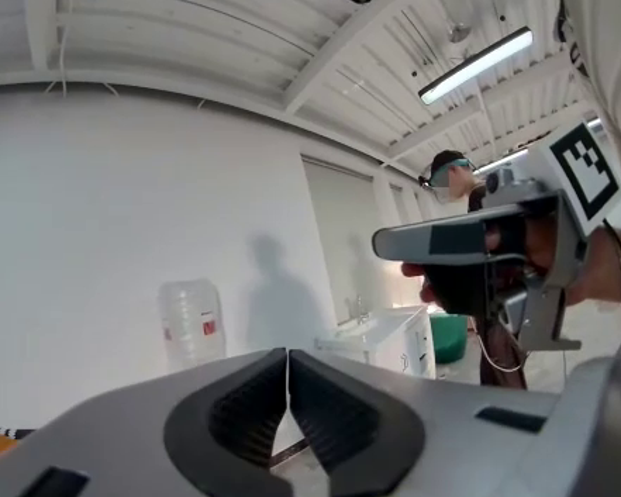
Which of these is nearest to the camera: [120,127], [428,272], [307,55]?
[428,272]

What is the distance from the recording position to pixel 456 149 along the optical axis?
3497 mm

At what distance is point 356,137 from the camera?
2609 mm

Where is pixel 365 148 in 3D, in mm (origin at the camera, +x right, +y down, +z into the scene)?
(755, -1339, 2692)

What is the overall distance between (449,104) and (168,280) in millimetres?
3618

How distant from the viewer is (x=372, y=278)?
2.57m

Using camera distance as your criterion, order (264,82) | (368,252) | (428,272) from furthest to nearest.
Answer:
(368,252) → (264,82) → (428,272)

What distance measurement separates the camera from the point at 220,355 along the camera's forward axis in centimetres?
95.6

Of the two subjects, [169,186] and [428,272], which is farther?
[169,186]

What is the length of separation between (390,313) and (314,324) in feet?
2.77

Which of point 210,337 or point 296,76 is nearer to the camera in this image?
point 210,337

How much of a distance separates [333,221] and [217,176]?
1329 millimetres

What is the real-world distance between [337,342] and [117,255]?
59.72 inches

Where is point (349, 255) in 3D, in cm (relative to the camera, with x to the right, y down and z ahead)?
(44.2, 7.9, 237.8)

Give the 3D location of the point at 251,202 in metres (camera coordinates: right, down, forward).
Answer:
(-0.449, -0.358, 1.562)

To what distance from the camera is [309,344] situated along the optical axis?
5.146 feet

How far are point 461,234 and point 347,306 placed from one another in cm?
213.2

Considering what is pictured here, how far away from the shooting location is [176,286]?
851mm

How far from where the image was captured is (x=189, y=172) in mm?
1293

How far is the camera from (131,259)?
37.52 inches

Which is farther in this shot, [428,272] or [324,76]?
[324,76]

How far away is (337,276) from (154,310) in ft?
5.38

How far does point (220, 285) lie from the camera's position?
1.26 metres
